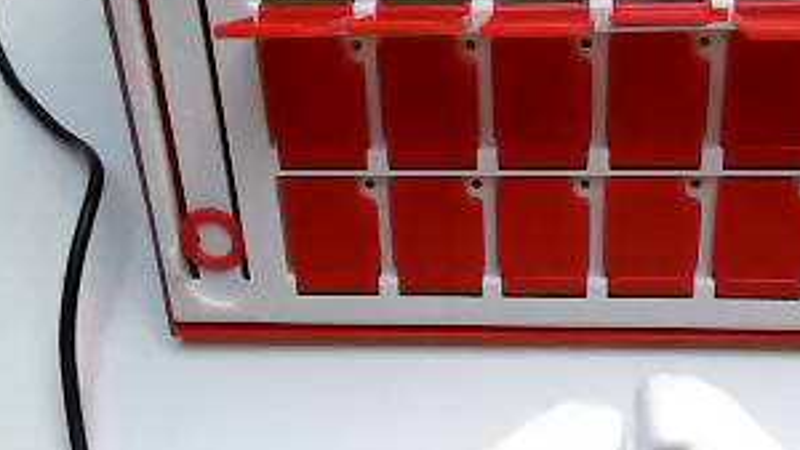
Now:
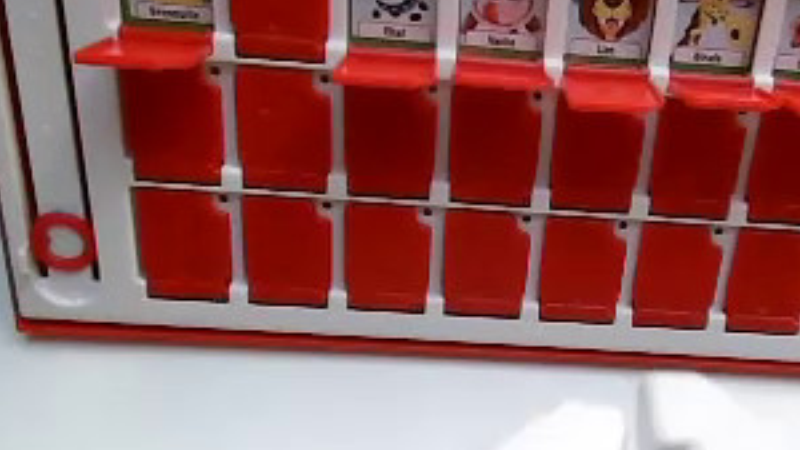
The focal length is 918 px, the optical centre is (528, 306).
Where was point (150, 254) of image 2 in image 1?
[298, 247]
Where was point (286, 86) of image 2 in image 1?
[430, 56]
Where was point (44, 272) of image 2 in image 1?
[195, 273]
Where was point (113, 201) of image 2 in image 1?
[259, 192]
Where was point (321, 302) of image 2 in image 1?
[475, 289]
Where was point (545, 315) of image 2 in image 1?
[721, 292]
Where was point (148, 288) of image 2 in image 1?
[297, 284]
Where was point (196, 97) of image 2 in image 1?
[338, 75]
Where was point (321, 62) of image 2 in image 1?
[465, 25]
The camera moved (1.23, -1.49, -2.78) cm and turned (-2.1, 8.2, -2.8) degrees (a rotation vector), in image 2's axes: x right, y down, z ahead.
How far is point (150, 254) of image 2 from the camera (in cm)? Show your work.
Same point in image 1: (298, 247)
Lens distortion: small
With the camera's turn undone = (298, 247) rotated by (2.1, -8.2, 2.8) degrees = (155, 194)
Disparity in y = 194 - 254 = -60 px
Pixels from centre = 194 - 306 = -112 px
Depth = (focal length · move down - pixels from centre · move ahead) / disparity = (918 · (-1.49) - (-112) · (-2.78)) / (-60) = (-1367.82 - 311.36) / (-60) = -1679.18 / (-60) = 28.0 cm
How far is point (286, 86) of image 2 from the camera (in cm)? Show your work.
Same point in image 1: (430, 56)
Lens distortion: small
With the camera's turn undone = (430, 56) rotated by (2.1, -8.2, 2.8) degrees = (306, 5)
Disparity in y = 5 - 86 = -81 px
Pixels from centre = 5 - 306 = -301 px
Depth = (focal length · move down - pixels from centre · move ahead) / disparity = (918 · (-1.49) - (-301) · (-2.78)) / (-81) = (-1367.82 - 836.78) / (-81) = -2204.6 / (-81) = 27.2 cm
